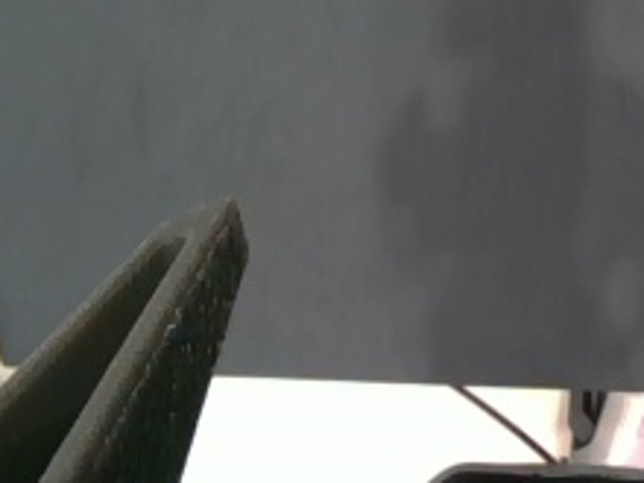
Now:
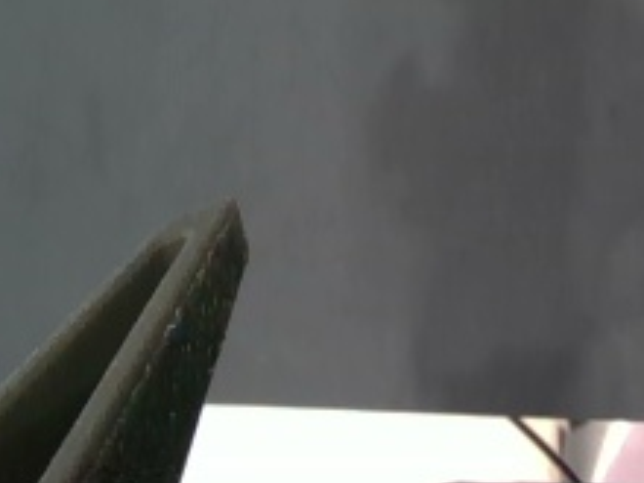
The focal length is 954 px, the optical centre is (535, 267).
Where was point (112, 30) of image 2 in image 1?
[157, 16]
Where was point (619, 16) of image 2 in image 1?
[624, 1]
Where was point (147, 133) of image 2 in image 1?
[186, 112]
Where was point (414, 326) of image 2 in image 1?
[432, 298]
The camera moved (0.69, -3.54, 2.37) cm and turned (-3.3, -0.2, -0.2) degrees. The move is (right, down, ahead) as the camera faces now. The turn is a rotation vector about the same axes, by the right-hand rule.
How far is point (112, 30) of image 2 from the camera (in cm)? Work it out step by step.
Match in image 1: (157, 16)
Lens distortion: small
Without the rotation = (157, 16) rotated by (3.3, 0.2, 0.2) degrees = (155, -45)
Parallax in y = -45 − 30 = -75 px
Pixels from centre = -45 − 267 = -312 px
Depth = (focal length × move down − pixels from centre × move ahead) / parallax = (954 × (-3.54) − (-312) × 2.37) / (-75) = (-3377.16 − (-739.44)) / (-75) = -2637.72 / (-75) = 35.2 cm
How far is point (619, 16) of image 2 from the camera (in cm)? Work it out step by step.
Match in image 1: (624, 1)
Lens distortion: small
Without the rotation = (624, 1) rotated by (3.3, 0.2, 0.2) degrees = (630, -59)
Parallax in y = -59 − 16 = -75 px
Pixels from centre = -59 − 267 = -326 px
Depth = (focal length × move down − pixels from centre × move ahead) / parallax = (954 × (-3.54) − (-326) × 2.37) / (-75) = (-3377.16 − (-772.62)) / (-75) = -2604.54 / (-75) = 34.7 cm
